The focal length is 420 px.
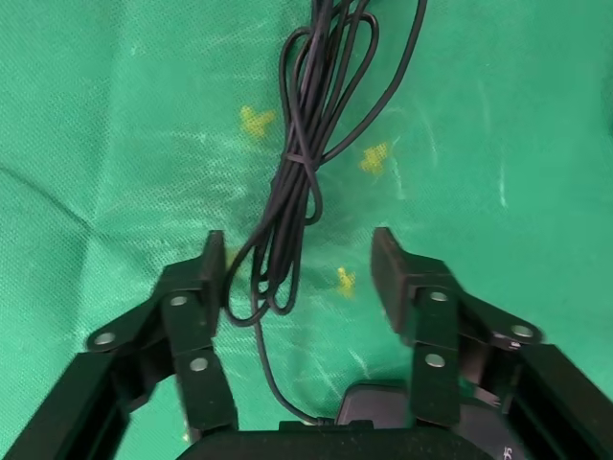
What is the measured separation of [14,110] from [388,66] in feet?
0.481

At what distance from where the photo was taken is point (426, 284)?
0.123 metres

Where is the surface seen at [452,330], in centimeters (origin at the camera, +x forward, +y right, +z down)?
(10.4, 3.5, 2.4)

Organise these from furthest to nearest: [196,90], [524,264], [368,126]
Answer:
[524,264], [368,126], [196,90]

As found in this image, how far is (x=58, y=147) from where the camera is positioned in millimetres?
148

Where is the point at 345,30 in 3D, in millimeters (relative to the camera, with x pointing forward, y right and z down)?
(169, 15, -80)

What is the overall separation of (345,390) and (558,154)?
0.522 ft

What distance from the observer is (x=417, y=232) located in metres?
0.203

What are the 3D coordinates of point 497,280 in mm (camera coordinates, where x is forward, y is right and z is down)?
(224, 98, 26)

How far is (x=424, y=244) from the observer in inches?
8.09

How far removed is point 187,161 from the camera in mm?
163

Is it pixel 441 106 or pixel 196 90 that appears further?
pixel 441 106

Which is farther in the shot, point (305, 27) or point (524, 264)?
point (524, 264)

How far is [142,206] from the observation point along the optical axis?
16.2 centimetres

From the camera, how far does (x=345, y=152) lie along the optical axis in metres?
0.183

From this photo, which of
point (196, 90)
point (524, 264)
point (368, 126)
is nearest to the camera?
point (196, 90)

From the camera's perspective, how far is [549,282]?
235 millimetres

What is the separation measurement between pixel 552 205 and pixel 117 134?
0.692 ft

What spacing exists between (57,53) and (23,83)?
16 millimetres

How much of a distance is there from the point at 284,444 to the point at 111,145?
0.424 ft

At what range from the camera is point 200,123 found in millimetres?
162

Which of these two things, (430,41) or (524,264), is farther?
(524,264)

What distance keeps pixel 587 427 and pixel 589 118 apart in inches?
7.49
